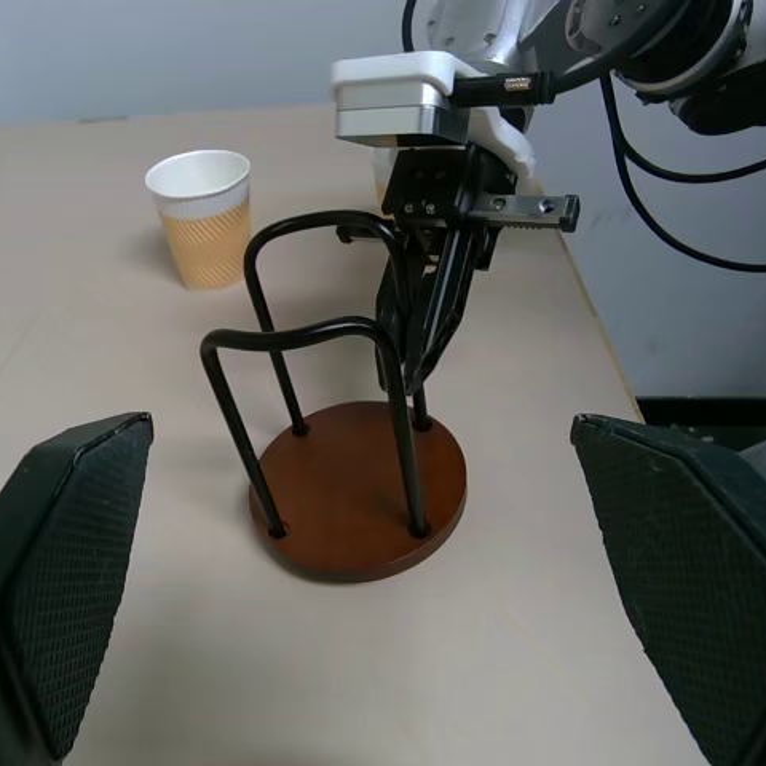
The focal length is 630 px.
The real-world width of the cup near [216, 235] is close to 59 millimeters.
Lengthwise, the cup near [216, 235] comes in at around 97 millimeters.
